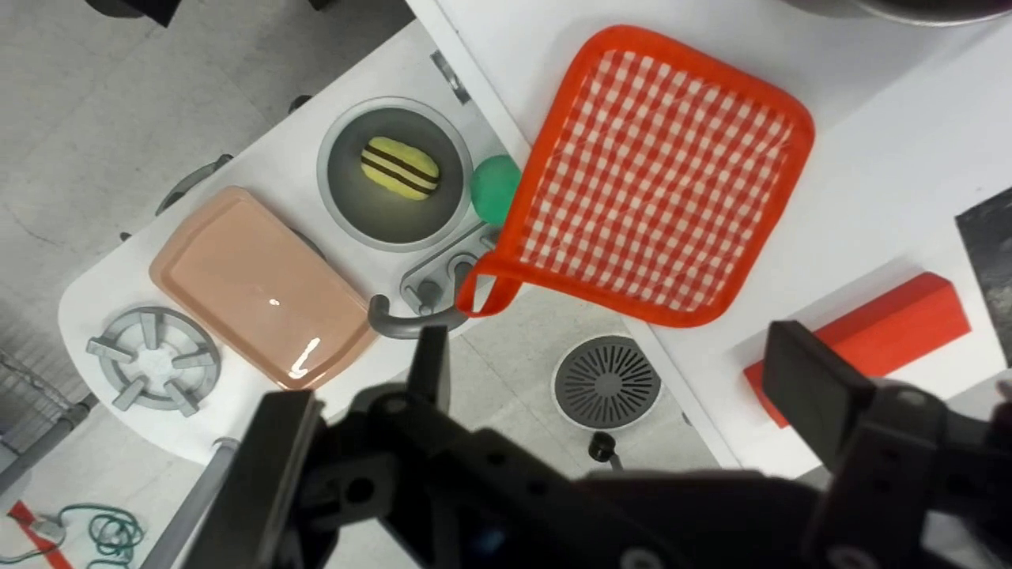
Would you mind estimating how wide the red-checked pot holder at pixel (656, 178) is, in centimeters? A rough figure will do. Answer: Approx. 10 centimeters
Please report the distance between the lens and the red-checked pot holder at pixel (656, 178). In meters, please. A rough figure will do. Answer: Approx. 0.23 meters
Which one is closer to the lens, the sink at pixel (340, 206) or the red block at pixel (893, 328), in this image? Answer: The red block
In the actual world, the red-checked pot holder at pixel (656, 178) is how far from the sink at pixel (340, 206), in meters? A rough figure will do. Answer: Approx. 0.45 meters
